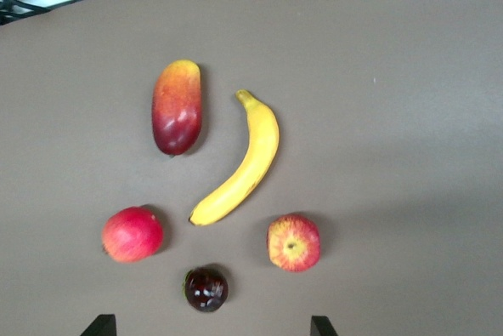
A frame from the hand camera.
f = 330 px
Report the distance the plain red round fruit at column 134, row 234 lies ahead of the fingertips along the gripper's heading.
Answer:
26.6 cm
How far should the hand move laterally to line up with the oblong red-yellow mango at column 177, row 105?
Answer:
left by 5.9 cm
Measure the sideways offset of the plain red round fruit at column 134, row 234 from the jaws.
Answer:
left by 12.1 cm
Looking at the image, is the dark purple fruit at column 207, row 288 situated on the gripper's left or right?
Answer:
left
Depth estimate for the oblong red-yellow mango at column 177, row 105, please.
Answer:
40.5 cm
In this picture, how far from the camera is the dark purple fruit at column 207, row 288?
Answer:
43.6 cm
